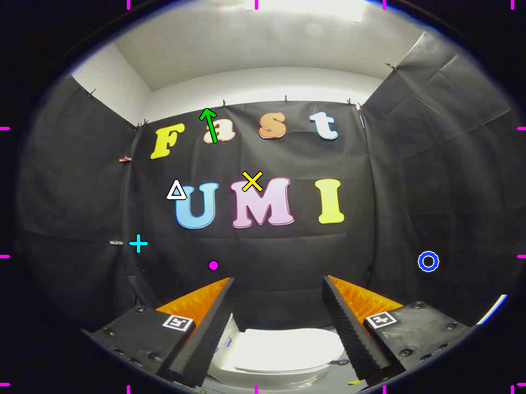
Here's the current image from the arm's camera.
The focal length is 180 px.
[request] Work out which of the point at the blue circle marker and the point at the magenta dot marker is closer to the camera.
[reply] point at the blue circle marker
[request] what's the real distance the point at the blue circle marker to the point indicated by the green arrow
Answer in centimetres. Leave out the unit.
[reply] 200.1
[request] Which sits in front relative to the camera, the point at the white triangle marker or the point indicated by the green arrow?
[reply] point at the white triangle marker
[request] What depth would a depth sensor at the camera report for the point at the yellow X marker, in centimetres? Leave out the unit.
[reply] 108.7
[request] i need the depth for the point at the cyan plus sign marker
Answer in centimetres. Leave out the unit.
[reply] 104.2
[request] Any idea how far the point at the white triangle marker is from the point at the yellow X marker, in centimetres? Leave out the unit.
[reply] 51.8
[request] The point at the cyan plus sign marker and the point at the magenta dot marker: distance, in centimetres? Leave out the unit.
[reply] 63.4
